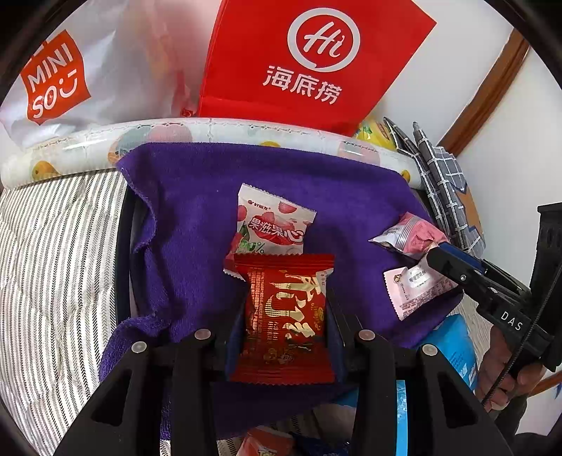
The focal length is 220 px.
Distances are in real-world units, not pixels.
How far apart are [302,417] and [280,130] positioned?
0.842 feet

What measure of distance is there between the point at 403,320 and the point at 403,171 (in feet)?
0.811

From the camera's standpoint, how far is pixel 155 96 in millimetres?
159

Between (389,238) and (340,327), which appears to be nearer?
(340,327)

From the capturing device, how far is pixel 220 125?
0.176 m

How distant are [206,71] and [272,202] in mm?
163

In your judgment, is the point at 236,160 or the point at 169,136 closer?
the point at 169,136

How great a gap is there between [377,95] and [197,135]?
236 mm

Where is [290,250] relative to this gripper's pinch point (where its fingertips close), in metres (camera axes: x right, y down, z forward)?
(0.004, -0.026, 0.025)

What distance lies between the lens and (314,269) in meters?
0.111

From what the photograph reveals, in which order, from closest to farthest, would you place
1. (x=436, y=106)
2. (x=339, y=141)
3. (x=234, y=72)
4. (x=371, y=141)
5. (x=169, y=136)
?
(x=169, y=136)
(x=234, y=72)
(x=339, y=141)
(x=371, y=141)
(x=436, y=106)

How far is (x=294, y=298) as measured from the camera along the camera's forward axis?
10.2cm

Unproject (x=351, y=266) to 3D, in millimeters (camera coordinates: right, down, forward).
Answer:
(62, 26, 194)

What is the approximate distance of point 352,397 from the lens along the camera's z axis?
9.4 centimetres

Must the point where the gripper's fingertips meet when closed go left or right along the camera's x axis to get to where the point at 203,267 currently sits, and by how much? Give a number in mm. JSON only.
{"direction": "left", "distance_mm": 58}

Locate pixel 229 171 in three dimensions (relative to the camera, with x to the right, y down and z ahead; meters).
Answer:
(-0.052, -0.063, 0.189)

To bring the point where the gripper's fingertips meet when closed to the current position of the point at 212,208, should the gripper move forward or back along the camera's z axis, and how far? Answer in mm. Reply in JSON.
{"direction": "forward", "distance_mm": 42}

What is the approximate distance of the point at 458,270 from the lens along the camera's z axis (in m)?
0.132

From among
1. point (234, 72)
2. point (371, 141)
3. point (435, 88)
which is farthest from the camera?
point (435, 88)

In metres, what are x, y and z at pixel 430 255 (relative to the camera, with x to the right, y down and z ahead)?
(0.124, 0.014, 0.155)

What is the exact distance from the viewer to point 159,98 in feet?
0.544

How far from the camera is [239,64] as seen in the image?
167mm

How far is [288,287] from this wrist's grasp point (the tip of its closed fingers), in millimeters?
28

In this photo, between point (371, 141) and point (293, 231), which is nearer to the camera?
point (293, 231)

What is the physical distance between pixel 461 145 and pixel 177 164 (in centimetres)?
75.0

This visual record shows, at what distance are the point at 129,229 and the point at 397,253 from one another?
0.840ft

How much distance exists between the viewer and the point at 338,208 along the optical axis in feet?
0.754
